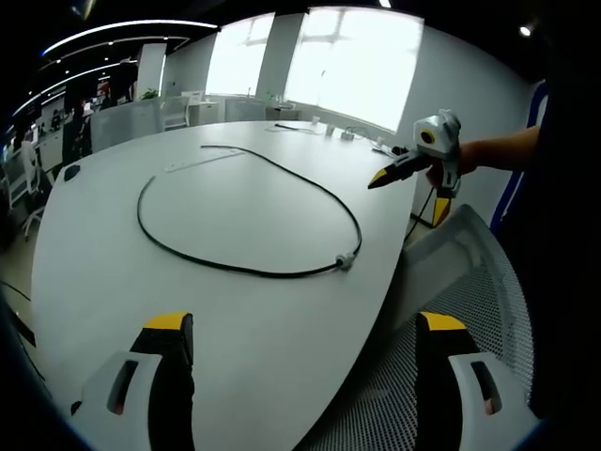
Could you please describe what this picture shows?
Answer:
A wide-angle view of an office shows a black cable lying in an open loop on a large white table, with gripper jaws at the bottom edge and a person's arm beside another gripper on the right.
Please report the distance between the lens and the spot at column 177, row 83. Round it.
Answer:
13 feet.
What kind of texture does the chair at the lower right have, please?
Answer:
A fine mesh texture
what is distance of the spot at column 266, row 132 to the camera
Round it.
Answer:
3 feet.
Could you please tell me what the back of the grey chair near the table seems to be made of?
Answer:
It seems to be made of a woven mesh material.
How far back from the lens is the spot at column 441, row 102? Round it.
Answer:
5 feet.
What's the distance from my viewpoint to the point near column 345, row 262? Round it.
Answer:
1 foot.
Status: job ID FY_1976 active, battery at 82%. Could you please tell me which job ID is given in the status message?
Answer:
The job ID is FY_1976.
